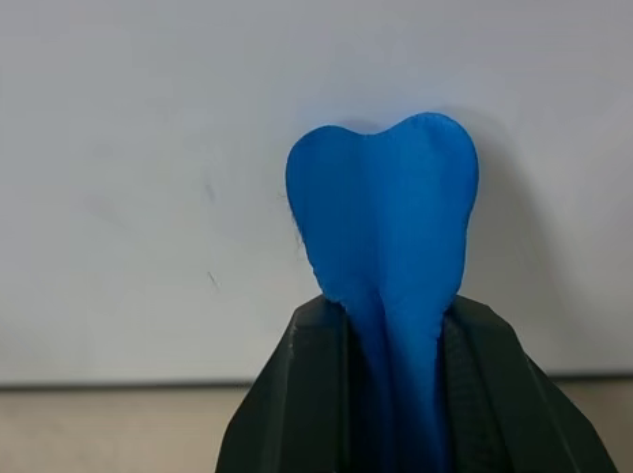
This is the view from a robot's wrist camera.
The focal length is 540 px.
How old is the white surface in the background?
Can't tell from the photo.
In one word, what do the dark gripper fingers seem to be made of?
Plastic
Give me the range from the camera to the point at (471, 127).
Approx. 10.0 cm
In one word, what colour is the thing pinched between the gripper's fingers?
Blue
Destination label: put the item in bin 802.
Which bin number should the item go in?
The item should go in bin 802.
